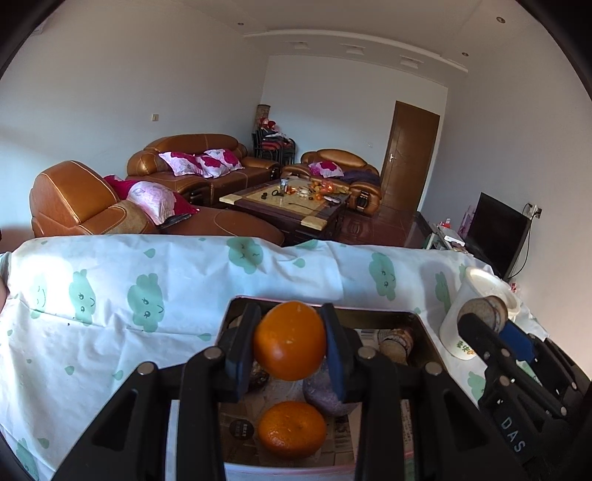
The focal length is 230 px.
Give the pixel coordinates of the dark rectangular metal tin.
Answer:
(426, 329)

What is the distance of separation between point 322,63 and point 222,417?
489.2 centimetres

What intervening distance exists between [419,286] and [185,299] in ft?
0.98

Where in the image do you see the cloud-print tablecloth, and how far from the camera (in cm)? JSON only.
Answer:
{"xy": [167, 274], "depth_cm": 21.4}

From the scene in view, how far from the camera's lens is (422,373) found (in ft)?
0.20

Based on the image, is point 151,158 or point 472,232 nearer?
point 472,232

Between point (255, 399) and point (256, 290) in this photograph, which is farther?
point (256, 290)

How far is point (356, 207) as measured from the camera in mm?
3171

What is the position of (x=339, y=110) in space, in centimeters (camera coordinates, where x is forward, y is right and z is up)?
(353.5, 93.5, 264.4)

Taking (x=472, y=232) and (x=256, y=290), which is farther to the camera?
(x=472, y=232)

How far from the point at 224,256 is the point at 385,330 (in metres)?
0.20

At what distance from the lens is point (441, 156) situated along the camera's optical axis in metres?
3.09

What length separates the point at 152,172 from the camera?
1.89m

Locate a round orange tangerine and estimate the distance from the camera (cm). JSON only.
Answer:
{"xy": [289, 339], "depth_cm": 8.8}

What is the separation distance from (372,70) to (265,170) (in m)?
2.92

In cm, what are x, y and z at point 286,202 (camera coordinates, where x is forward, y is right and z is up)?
(165.5, -1.9, 37.3)

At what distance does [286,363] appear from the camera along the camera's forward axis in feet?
0.28

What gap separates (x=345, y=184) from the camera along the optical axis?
3.12 meters

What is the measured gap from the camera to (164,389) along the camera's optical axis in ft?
0.20

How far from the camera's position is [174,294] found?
211mm
